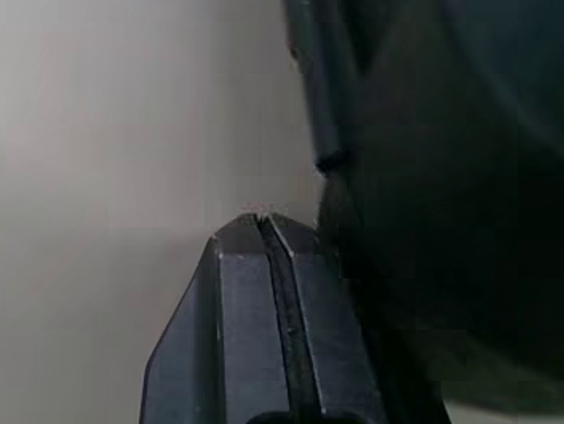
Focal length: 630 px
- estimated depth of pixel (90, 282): 9.6cm
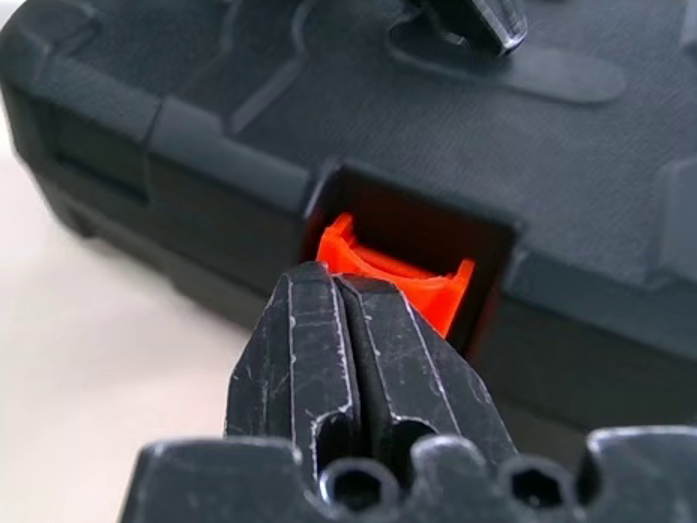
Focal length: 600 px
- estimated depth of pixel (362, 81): 14.6cm
